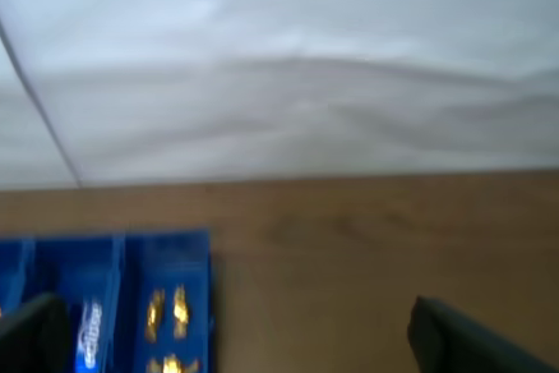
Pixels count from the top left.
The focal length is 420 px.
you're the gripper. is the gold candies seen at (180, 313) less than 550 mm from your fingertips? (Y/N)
Y
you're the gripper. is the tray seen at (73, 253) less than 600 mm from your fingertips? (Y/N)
Y
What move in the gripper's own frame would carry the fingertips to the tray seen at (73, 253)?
left: 201 mm, down: 238 mm, forward: 297 mm
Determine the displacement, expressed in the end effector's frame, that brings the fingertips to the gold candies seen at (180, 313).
left: 78 mm, down: 301 mm, forward: 269 mm
